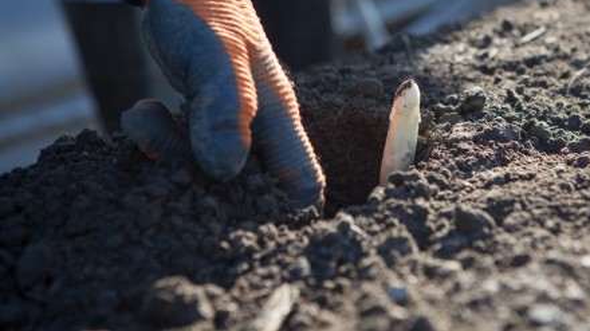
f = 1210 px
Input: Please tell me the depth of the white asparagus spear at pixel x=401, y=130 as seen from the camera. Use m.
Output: 0.827 m
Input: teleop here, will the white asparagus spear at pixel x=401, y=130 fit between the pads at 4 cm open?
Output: yes
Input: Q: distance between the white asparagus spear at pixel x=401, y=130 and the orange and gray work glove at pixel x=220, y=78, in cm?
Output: 13.1 cm
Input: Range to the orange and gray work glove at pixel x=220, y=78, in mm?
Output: 782 mm
